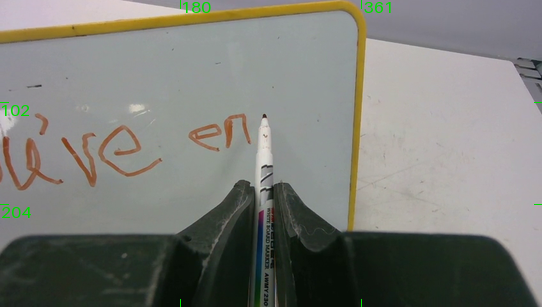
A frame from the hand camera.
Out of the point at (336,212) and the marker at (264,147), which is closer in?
the marker at (264,147)
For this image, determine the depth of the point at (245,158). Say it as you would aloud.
two hundred nine millimetres
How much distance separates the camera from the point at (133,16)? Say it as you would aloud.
five hundred twenty-six millimetres
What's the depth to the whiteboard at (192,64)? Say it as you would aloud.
one hundred seventy-one millimetres
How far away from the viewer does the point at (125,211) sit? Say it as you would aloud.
two hundred two millimetres
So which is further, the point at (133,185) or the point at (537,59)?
the point at (537,59)
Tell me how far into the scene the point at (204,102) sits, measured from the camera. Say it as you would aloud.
one hundred eighty-three millimetres
